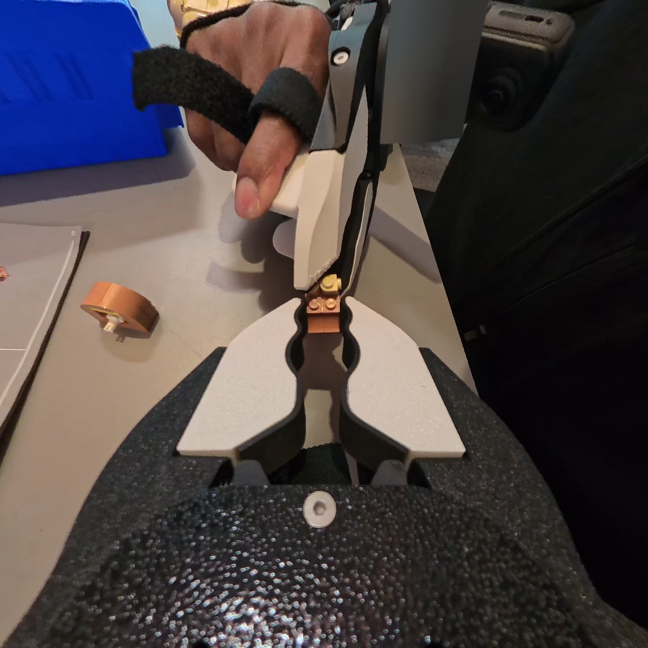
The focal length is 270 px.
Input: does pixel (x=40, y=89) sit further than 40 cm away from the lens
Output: no
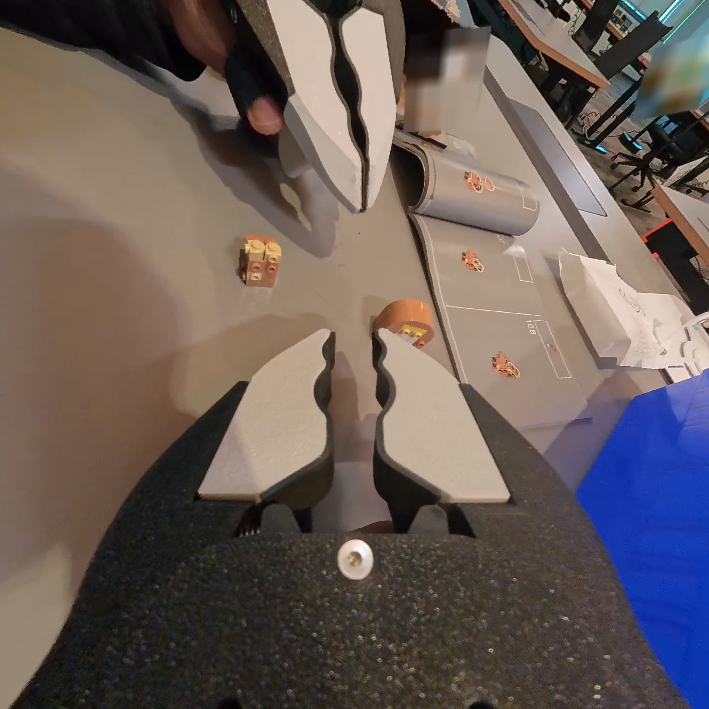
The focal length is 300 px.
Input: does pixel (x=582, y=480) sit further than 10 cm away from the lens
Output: yes
